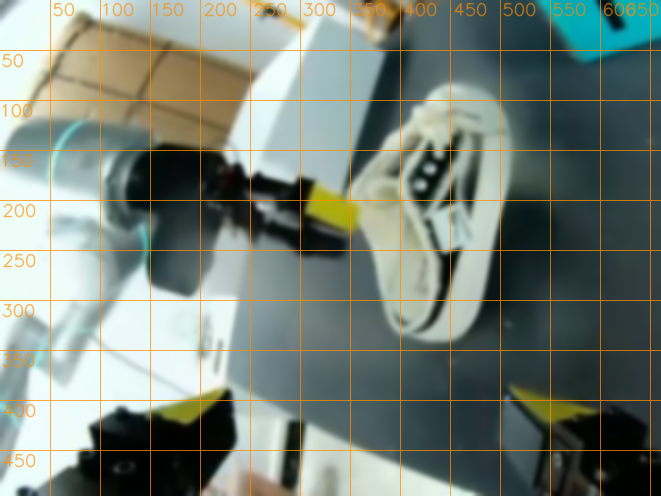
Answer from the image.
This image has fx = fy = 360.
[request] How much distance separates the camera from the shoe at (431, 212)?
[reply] 10.8 inches
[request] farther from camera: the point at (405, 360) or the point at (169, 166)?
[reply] The point at (405, 360)
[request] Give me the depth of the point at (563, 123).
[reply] 10.3 inches
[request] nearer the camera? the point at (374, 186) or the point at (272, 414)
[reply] The point at (374, 186)
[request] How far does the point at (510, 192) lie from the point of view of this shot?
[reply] 11.7 inches
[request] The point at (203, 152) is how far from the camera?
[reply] 10.7 inches
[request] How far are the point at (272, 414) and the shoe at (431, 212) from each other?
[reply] 51.4 inches
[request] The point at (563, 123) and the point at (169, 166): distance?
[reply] 13.2 inches
